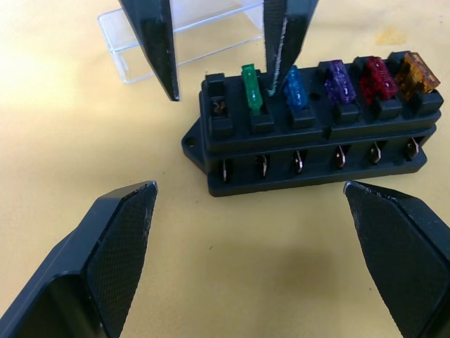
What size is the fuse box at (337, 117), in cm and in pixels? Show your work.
True span ≈ 10.9 cm
Endpoints: (184, 136), (440, 105)
Span in pixels = sqrt((440 - 184)^2 + (136 - 105)^2) = 258 px
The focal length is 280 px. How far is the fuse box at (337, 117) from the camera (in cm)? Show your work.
Distance = focal length * true span / span in pixels = 280 * 10.9 / 258 = 11.8 cm
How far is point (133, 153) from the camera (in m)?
0.140
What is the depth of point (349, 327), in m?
0.094
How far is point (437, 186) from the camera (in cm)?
12.7
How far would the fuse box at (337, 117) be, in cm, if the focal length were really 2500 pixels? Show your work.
Distance = focal length * true span / span in pixels = 2500 * 10.9 / 258 = 105.6 cm
